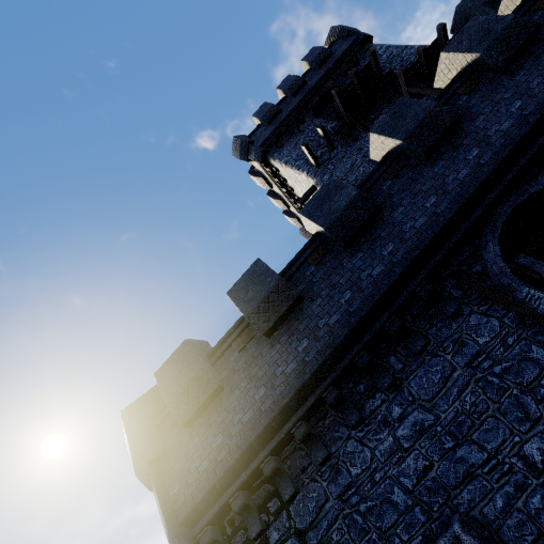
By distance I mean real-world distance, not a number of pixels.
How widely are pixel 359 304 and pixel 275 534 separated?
4986 millimetres

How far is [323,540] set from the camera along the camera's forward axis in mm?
6363

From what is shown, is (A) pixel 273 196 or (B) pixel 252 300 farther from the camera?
(A) pixel 273 196

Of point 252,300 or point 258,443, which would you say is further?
point 252,300

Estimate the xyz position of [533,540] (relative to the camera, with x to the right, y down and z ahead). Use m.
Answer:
(3.81, 3.90, 4.94)

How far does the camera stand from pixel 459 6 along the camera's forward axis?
14301 mm

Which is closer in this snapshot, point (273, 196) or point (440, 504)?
point (440, 504)

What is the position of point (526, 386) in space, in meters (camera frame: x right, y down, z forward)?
(4.36, 1.96, 5.80)

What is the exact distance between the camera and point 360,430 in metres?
6.90

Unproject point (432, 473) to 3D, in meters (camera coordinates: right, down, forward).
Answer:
(2.80, 3.52, 5.94)

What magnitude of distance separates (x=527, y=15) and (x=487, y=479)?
11.3 m

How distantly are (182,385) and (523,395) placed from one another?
7.23m

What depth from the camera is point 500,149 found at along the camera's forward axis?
25.0 feet

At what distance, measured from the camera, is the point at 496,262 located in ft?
22.7

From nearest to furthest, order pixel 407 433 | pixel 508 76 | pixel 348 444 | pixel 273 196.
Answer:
1. pixel 407 433
2. pixel 348 444
3. pixel 508 76
4. pixel 273 196

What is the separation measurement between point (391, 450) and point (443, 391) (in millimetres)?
1474

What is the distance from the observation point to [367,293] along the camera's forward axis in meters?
7.73

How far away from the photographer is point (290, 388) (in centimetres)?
765

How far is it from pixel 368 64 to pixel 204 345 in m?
16.4

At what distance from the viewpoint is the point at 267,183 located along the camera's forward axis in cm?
2471

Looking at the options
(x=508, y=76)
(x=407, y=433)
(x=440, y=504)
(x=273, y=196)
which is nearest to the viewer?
(x=440, y=504)

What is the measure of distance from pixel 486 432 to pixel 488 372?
1024 millimetres

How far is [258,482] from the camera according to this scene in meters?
7.54
